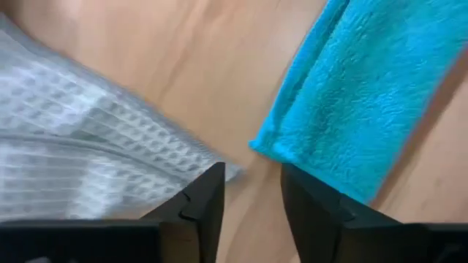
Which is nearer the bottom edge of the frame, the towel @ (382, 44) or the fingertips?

The fingertips

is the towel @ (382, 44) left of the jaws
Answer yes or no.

No

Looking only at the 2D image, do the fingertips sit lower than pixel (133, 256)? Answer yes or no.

No

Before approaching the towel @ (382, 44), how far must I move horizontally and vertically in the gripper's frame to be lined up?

Right 7.5 cm; up 5.8 cm

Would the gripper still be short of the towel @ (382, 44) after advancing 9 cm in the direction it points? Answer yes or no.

No

